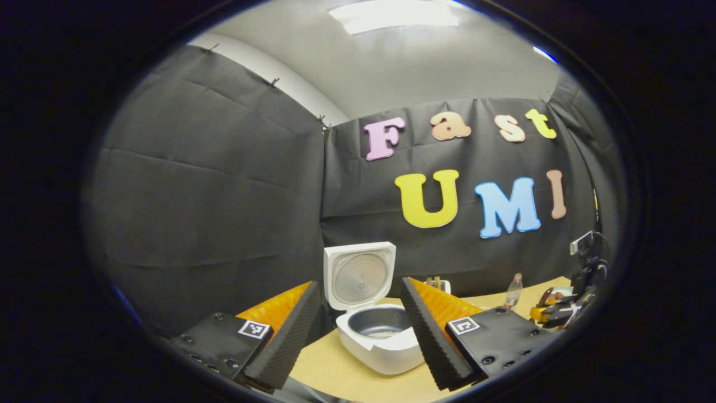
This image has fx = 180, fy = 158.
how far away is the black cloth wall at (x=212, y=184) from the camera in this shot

54.1 cm

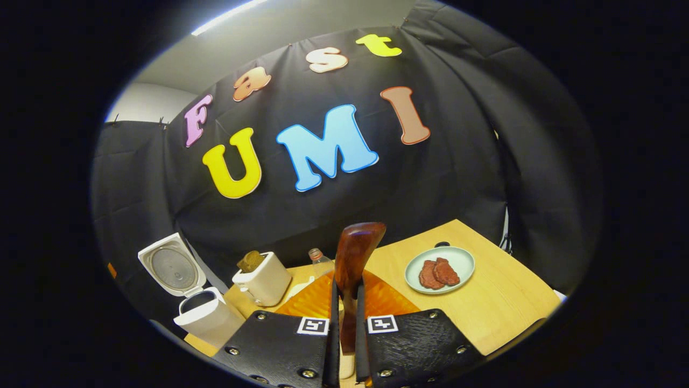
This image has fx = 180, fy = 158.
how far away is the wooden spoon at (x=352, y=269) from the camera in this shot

10.1 cm

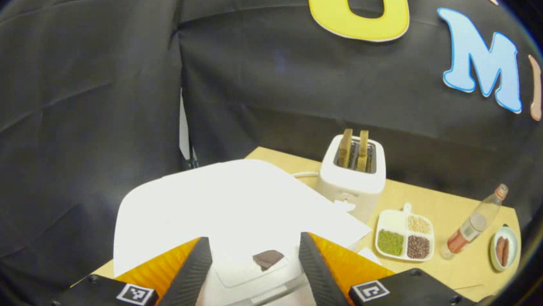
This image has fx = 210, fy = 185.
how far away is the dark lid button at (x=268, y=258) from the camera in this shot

14.9 cm

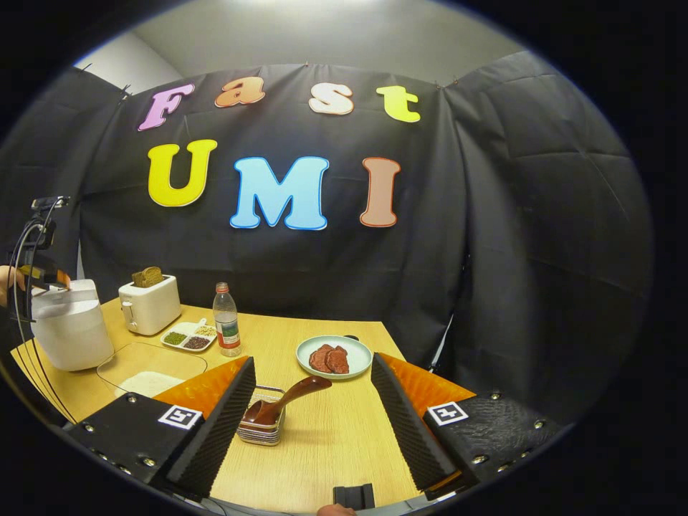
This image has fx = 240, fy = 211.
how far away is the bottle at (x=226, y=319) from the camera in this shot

48.4 cm

